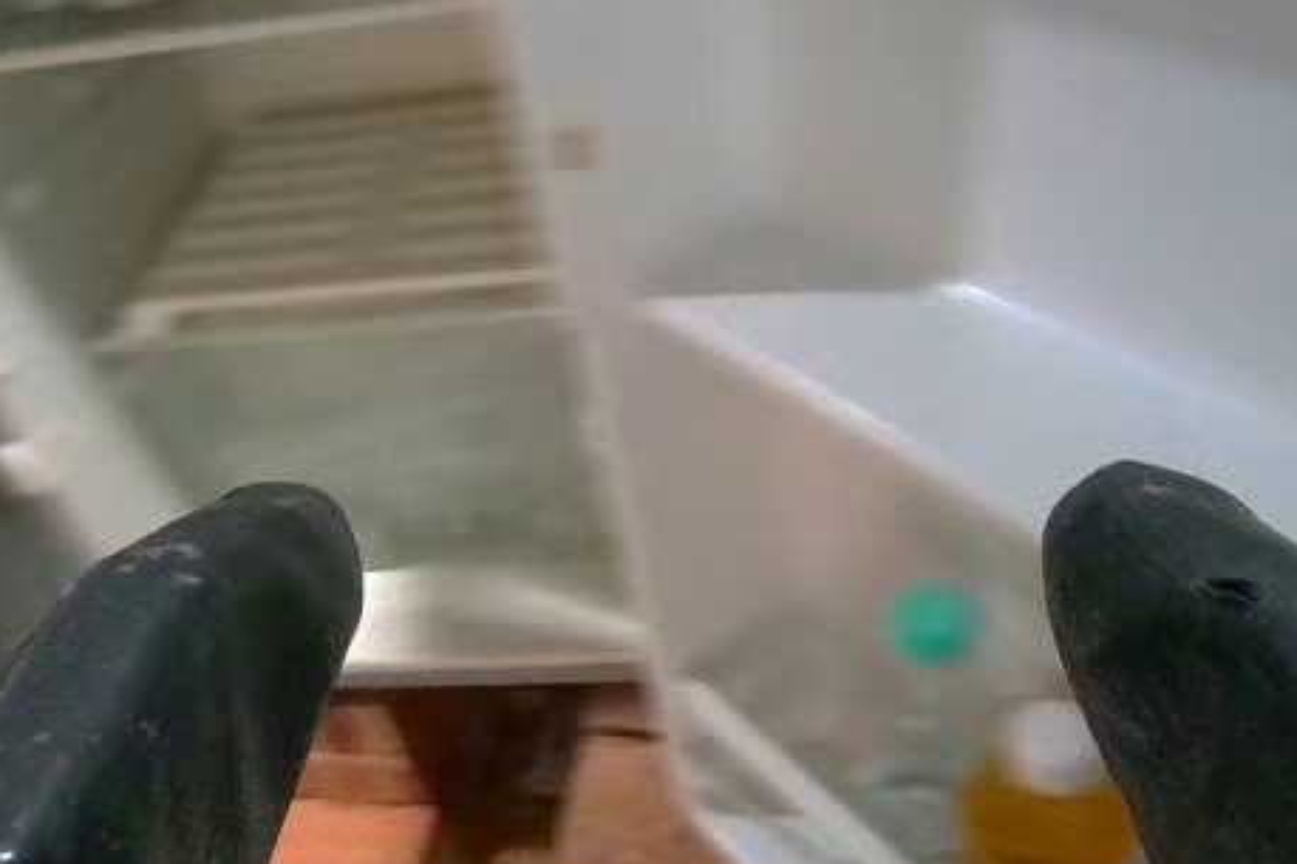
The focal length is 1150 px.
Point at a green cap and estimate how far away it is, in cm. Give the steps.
Position in the image: (935, 616)
Endpoints: (887, 624), (978, 624)
Size in pixels = 978 - 887 = 91 px
True size ≈ 3.4 cm
Depth = focal length · true size / size in pixels = 1150 · 3.4 / 91 = 43.0 cm
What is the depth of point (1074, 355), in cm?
33.3
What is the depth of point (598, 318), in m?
0.414
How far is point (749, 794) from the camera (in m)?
0.567
